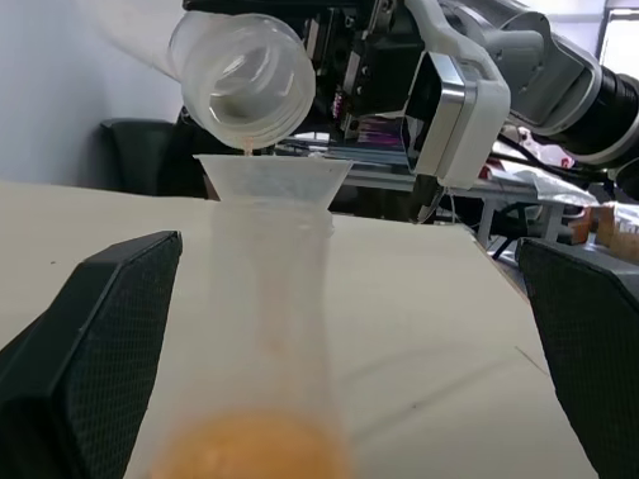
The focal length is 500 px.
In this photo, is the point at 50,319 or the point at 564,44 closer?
the point at 50,319

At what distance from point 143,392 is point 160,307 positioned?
0.048ft

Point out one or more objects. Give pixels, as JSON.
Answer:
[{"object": "clear funnel", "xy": [274, 174]}]

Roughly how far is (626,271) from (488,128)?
0.107 m

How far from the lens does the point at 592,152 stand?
334mm

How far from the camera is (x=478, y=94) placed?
16.5 centimetres

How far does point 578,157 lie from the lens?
0.340 metres

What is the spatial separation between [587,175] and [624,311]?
333 millimetres

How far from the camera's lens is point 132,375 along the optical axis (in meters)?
0.076

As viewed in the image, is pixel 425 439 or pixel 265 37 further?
pixel 425 439

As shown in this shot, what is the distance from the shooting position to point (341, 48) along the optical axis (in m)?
0.225

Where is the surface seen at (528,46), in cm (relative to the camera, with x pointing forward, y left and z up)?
(27.2, -11.5, 10.7)

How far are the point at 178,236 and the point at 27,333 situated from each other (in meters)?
0.042

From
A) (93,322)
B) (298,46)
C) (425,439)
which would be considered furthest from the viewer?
(425,439)

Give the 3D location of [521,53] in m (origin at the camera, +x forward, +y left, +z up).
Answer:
(0.273, -0.112, 0.103)

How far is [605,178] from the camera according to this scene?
36.0cm

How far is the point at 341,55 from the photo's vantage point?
22.7cm

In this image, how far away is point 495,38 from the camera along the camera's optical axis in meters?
0.262
